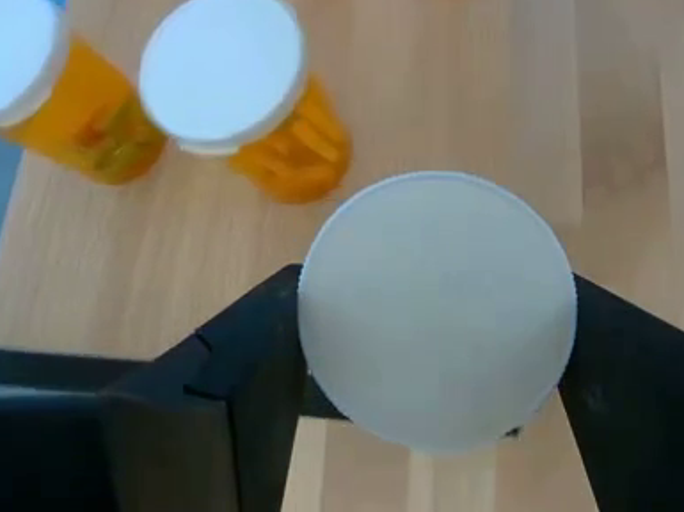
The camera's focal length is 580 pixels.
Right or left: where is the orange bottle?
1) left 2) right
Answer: 1
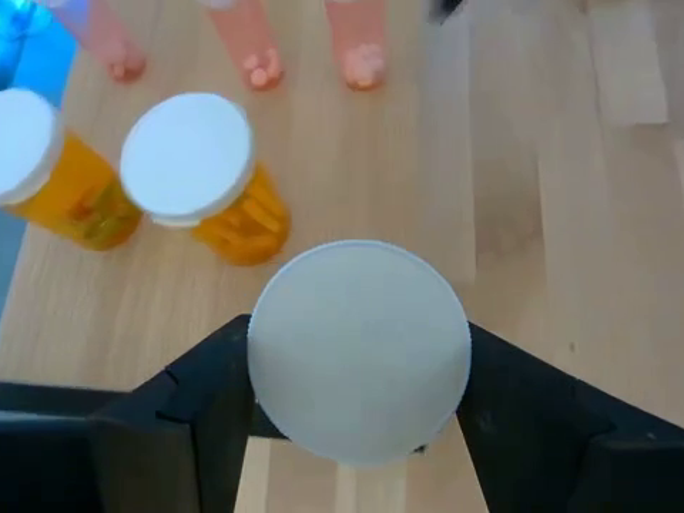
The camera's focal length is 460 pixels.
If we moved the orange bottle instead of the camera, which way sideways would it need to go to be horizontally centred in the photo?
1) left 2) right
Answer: 2
